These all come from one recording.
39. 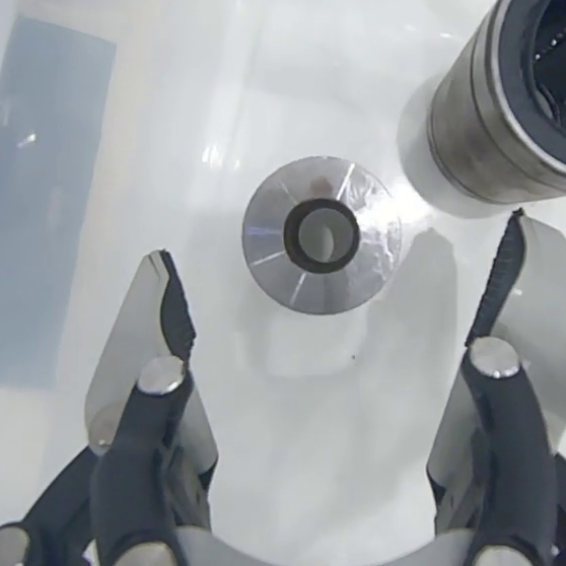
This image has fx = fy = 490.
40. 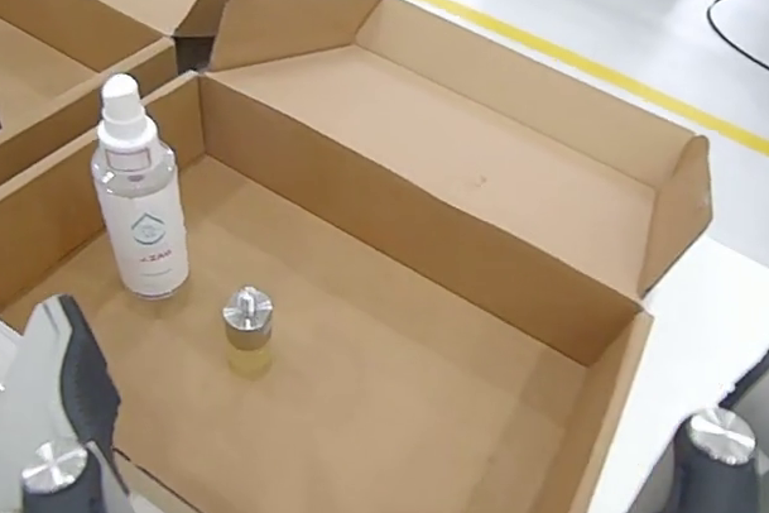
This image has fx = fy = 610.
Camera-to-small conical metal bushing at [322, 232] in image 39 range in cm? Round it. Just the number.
12
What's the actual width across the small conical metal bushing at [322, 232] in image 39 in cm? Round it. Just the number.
4
